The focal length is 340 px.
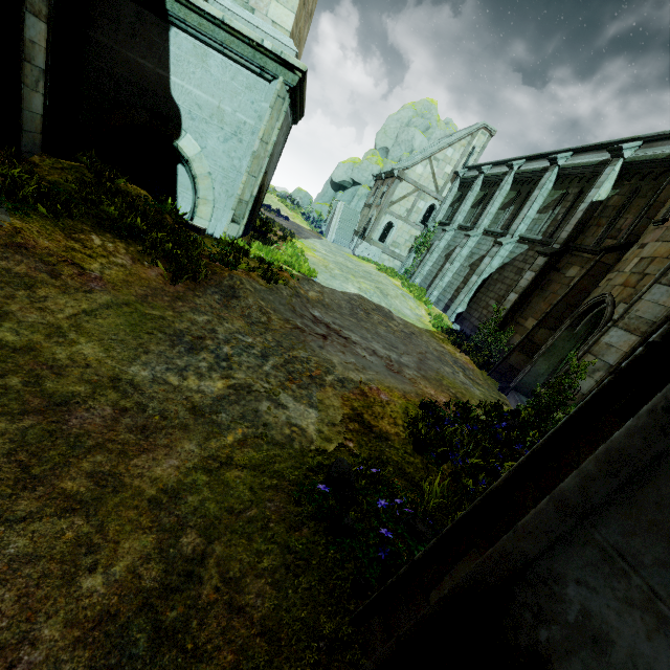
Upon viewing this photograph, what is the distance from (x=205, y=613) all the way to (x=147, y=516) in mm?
877

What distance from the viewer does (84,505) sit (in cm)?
262

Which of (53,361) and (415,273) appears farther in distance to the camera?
(415,273)

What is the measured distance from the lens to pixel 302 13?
29.6 ft

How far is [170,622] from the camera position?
2.26 meters

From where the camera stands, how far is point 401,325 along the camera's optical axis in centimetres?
1287

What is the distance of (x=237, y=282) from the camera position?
7.34 metres

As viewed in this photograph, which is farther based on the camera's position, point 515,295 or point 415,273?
point 415,273

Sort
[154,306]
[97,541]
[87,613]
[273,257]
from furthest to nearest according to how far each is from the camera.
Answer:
[273,257], [154,306], [97,541], [87,613]

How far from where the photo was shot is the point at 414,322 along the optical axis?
573 inches

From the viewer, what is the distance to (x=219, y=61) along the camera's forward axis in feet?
26.9

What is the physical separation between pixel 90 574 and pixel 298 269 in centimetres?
974

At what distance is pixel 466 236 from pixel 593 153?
24.3 ft

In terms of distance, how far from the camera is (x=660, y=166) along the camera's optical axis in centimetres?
1201

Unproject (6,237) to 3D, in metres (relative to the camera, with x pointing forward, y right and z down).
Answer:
(4.71, -4.62, -1.38)

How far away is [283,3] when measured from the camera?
809 cm

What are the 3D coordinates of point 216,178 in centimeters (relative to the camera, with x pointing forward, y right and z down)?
(918, -326, -429)

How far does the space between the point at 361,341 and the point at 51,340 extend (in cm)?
627

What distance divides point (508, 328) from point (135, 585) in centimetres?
1531

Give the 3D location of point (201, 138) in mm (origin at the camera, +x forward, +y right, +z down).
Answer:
(8789, -3502, -5150)

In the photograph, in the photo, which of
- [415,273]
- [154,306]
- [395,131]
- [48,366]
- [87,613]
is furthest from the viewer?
[395,131]

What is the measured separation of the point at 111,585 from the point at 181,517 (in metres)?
0.62

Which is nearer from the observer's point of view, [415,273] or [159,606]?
[159,606]
